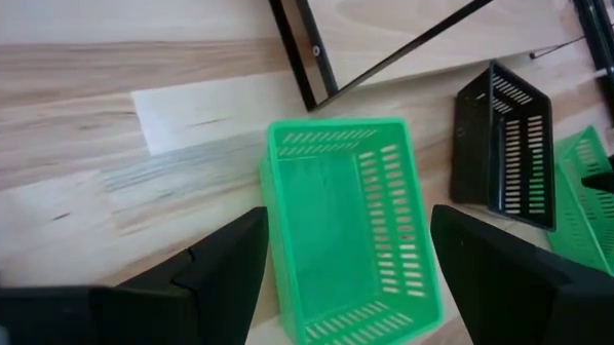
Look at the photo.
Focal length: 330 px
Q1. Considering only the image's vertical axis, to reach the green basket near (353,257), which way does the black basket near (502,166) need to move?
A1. Down

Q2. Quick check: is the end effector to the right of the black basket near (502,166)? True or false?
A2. False

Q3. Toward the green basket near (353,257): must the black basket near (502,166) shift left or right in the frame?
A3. Left

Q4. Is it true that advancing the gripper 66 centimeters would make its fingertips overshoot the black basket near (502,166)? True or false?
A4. True

